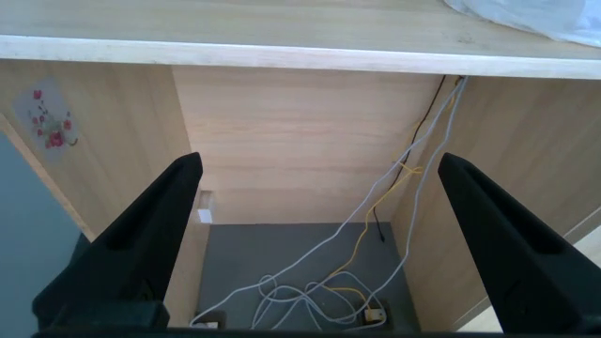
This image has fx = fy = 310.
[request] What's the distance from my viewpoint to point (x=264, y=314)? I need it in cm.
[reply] Roughly 100.1 cm from the viewpoint.
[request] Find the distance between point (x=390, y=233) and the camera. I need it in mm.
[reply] It's roughly 1199 mm from the lens.
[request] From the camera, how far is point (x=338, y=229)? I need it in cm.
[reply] Approximately 119.3 cm.
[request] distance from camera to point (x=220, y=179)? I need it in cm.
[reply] Around 98.0 cm.
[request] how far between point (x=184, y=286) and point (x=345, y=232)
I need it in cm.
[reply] I get 60.0 cm.
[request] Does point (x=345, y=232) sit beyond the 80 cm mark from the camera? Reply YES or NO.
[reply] YES
